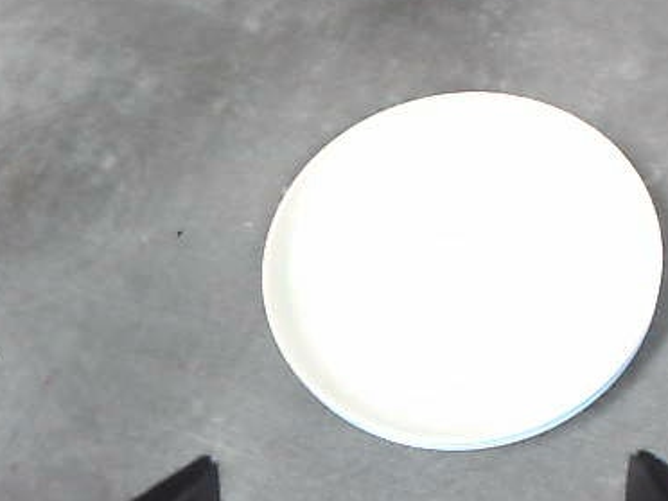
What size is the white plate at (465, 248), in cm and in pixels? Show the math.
Actual size ≈ 20.4 cm
Opposite edges: (273, 334), (653, 208)
Size in the image = √((653 - 273)² + (334 - 208)²) = 400 px
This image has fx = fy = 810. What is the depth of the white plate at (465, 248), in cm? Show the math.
Depth = focal length × actual size / size in the image = 810 × 20.4 / 400 = 41.3 cm
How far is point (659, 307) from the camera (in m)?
0.415
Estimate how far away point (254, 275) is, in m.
0.460
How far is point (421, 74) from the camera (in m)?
0.513
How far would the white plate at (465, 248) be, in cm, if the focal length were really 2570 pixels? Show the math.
Depth = focal length × actual size / size in the image = 2570 × 20.4 / 400 = 131.1 cm
